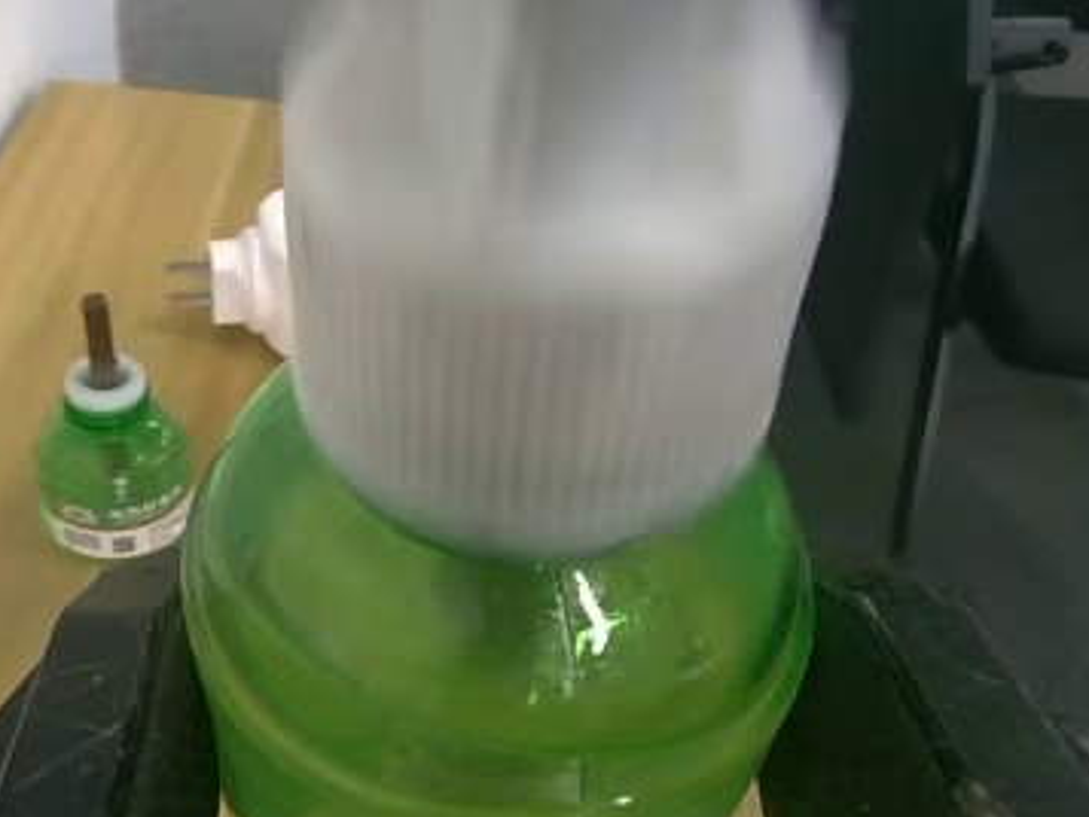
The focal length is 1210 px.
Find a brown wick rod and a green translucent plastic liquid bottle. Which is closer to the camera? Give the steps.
Brown wick rod: pixel (108, 370), depth ≈ 32.4 cm
Green translucent plastic liquid bottle: pixel (486, 757), depth ≈ 6.8 cm
Comparison: 6.8 < 32.4
Closer: green translucent plastic liquid bottle
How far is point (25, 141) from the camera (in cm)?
53.5
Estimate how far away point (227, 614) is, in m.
0.072
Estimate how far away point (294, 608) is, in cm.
6.9
